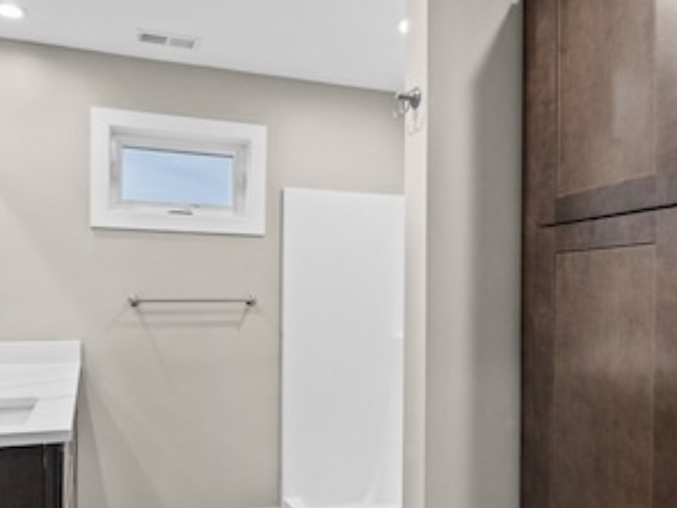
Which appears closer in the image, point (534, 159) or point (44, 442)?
point (44, 442)

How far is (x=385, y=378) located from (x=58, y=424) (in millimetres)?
2063

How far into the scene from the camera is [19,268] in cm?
259

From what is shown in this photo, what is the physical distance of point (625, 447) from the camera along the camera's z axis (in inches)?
53.8

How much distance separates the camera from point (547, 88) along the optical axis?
65.4 inches

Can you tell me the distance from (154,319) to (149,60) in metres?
1.25

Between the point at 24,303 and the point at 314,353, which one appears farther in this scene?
the point at 314,353

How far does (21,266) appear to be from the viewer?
8.52 feet

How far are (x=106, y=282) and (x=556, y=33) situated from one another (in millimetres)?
2108

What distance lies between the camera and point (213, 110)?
301cm

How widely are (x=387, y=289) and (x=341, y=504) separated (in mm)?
1143

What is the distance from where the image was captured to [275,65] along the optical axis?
3020 millimetres

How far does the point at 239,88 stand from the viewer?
3.07 metres

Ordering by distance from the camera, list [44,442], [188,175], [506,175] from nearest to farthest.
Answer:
[44,442] → [506,175] → [188,175]

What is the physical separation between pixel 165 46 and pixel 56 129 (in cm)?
63

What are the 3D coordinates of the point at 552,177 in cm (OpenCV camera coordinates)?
(55, -19, 163)

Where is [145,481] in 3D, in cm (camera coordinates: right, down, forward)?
(-94, 110, 272)

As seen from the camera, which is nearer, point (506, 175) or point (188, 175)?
point (506, 175)

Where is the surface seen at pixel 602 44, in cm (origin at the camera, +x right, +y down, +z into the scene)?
(61, -48, 149)

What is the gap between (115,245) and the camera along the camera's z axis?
9.08 feet

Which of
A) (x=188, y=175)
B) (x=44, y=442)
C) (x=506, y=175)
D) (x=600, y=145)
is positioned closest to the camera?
(x=44, y=442)

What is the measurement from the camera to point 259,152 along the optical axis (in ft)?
10.0

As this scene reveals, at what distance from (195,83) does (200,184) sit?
0.49m
